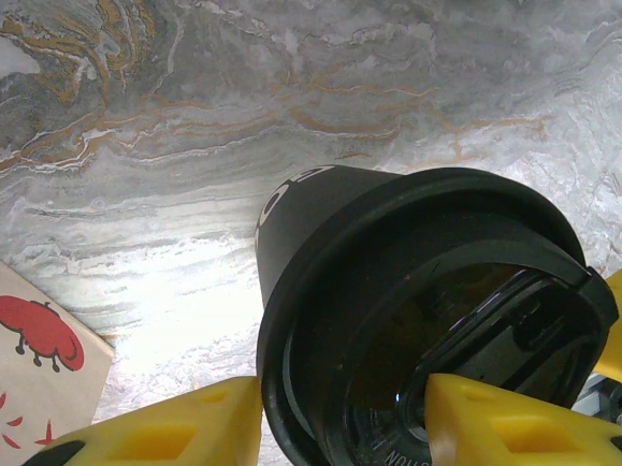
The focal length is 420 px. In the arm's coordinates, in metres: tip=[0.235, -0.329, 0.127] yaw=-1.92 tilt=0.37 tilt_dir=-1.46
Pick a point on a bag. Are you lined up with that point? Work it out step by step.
Bag: pixel (30, 347)
Where the gripper would land: (342, 398)
Gap right in the picture ≈ -0.085 m
Gap up in the picture ≈ -0.013 m (measured in the arm's xy plane; from this camera angle, the point appears above the landing spot)
Picture right, in the arm's axes = (cos(yaw), sin(yaw)) = (cos(-1.92), sin(-1.92)) = (-0.342, -0.940)
Picture up, in the arm's axes = (-sin(yaw), cos(yaw)) = (0.940, -0.342)
Move = gap right · picture right + gap up · picture up = -0.085 · (-0.342, -0.940) + (-0.013) · (0.940, -0.342) = (0.017, 0.084) m
Target = tip + move = (0.235, -0.329) + (0.017, 0.084) = (0.252, -0.245) m
Length of the move = √(0.017² + 0.084²) = 0.086 m
Lined up (within 0.02 m)? 0.086 ≥ 0.02, so no
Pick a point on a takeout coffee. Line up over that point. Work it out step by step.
Takeout coffee: pixel (417, 304)
Where the gripper would land: (342, 398)
Gap right in the picture ≈ 0.014 m
Gap up in the picture ≈ 0.023 m
Picture right, in the arm's axes = (cos(yaw), sin(yaw)) = (cos(-1.92), sin(-1.92)) = (-0.342, -0.940)
Picture up, in the arm's axes = (-sin(yaw), cos(yaw)) = (0.940, -0.342)
Move = gap right · picture right + gap up · picture up = 0.014 · (-0.342, -0.940) + 0.023 · (0.940, -0.342) = (0.017, -0.021) m
Target = tip + move = (0.235, -0.329) + (0.017, -0.021) = (0.252, -0.350) m
Length of the move = √(0.017² + (-0.021)²) = 0.027 m
Lined up before the move (within 0.02 m)? 0.027 ≥ 0.02, so no
